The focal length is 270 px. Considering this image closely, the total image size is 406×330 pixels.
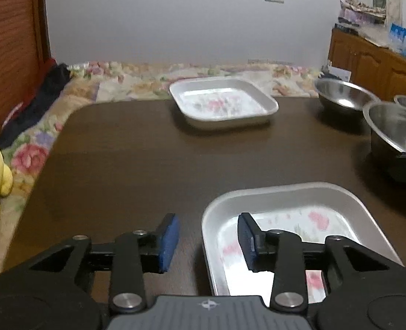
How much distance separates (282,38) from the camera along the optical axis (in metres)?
1.977

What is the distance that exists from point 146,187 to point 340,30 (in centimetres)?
223.6

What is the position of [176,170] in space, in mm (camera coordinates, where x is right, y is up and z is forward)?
(-28, -6, 284)

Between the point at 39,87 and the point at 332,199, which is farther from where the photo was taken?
the point at 39,87

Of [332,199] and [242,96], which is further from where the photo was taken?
[242,96]

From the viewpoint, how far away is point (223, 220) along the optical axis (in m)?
0.207

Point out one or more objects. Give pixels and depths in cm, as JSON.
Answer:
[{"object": "dark table", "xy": [134, 159], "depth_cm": 29.8}]

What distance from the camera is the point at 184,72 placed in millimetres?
1300

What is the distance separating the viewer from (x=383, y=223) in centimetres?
22.3

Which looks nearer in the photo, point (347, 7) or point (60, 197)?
point (60, 197)

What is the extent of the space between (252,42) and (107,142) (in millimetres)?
1967

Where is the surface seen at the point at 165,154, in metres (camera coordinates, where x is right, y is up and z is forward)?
(-0.042, 0.012, 0.307)

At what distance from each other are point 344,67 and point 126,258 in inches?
89.06

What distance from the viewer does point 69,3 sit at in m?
1.601

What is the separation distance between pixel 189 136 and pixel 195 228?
0.481ft

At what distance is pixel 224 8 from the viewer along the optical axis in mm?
1797

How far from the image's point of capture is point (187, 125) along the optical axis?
1.190ft

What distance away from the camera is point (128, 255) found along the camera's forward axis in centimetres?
8.4
